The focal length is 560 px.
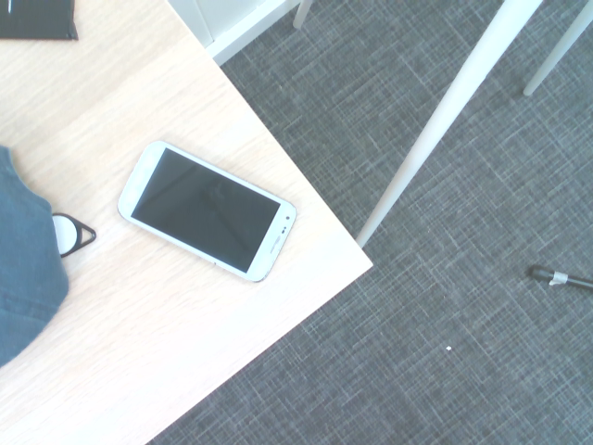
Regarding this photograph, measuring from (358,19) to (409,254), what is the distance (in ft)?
2.096

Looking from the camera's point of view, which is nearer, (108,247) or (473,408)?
(108,247)

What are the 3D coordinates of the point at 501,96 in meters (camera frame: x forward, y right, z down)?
(1.467, 0.533, -0.329)

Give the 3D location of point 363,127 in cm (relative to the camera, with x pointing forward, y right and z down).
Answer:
(149.2, 17.9, -25.6)

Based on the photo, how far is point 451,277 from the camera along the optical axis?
4.730ft

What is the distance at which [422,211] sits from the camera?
4.757ft

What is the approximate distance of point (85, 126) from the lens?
55.0cm

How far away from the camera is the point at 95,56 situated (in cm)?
55.3

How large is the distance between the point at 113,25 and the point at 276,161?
0.682 ft

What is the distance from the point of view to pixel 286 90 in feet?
4.912

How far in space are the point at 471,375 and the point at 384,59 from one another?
84.9cm

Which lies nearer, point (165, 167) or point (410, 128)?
point (165, 167)

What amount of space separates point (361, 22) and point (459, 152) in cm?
43.2

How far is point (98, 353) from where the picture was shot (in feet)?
1.765

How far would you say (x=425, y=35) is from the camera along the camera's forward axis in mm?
1506

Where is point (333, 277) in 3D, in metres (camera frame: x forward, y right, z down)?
(0.541, 0.036, 0.052)

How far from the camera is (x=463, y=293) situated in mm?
1440

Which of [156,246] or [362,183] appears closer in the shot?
[156,246]

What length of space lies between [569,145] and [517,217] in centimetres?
23.2

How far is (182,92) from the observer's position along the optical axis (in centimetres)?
55.2

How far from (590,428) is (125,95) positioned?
1.412m
